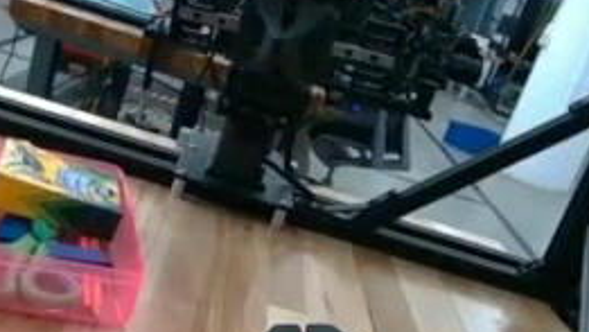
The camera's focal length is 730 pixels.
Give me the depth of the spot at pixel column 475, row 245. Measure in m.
0.829m.
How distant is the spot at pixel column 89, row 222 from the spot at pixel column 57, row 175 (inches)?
2.0in.
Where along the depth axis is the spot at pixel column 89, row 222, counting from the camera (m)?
0.530m.
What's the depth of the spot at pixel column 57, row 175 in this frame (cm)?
55.1cm.
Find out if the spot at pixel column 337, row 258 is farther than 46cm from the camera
Yes.
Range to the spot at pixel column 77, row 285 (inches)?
17.3in.
